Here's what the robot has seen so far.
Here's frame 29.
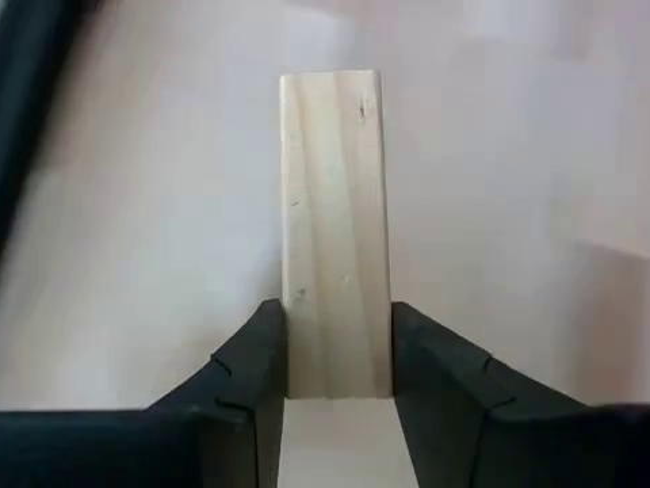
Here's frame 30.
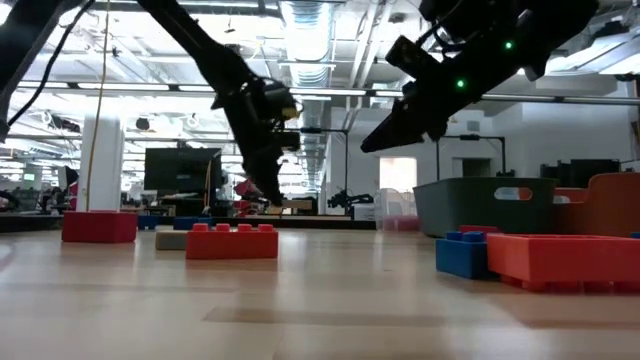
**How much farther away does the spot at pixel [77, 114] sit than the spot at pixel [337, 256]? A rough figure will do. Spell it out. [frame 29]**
fifty-five millimetres

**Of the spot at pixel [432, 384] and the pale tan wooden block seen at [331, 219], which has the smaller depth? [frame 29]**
the spot at pixel [432, 384]

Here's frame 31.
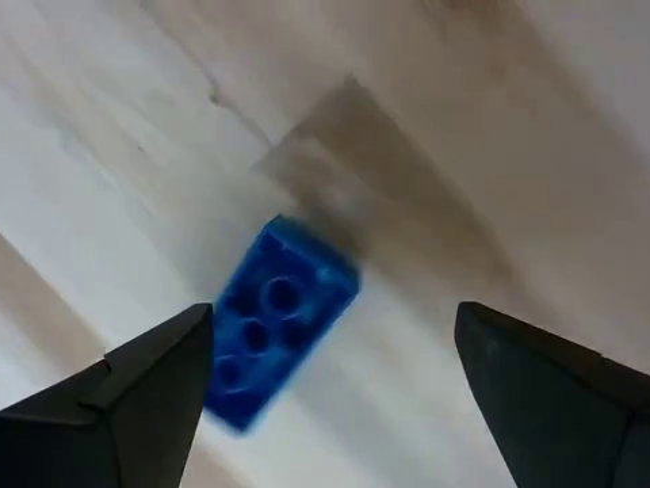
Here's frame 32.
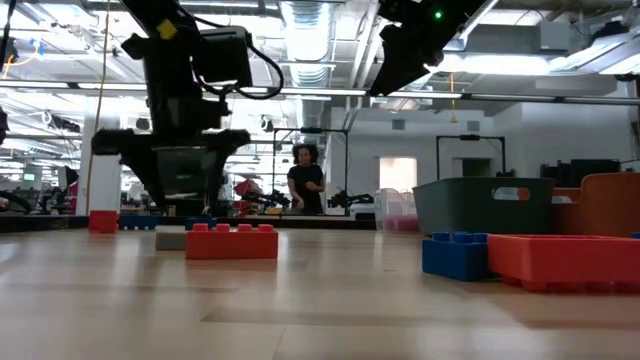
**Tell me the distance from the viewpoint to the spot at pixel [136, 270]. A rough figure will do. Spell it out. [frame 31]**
one hundred sixty millimetres

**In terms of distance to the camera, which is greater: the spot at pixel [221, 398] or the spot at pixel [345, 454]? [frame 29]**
the spot at pixel [345, 454]

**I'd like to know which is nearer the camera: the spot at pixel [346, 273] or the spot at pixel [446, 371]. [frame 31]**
the spot at pixel [346, 273]

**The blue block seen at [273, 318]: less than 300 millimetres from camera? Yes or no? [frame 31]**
yes

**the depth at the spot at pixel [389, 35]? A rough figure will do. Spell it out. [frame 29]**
one hundred fifty-seven millimetres

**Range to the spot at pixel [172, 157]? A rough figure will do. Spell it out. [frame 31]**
one hundred forty-eight millimetres

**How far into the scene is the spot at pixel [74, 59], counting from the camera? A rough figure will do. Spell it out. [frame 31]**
one hundred forty-five millimetres

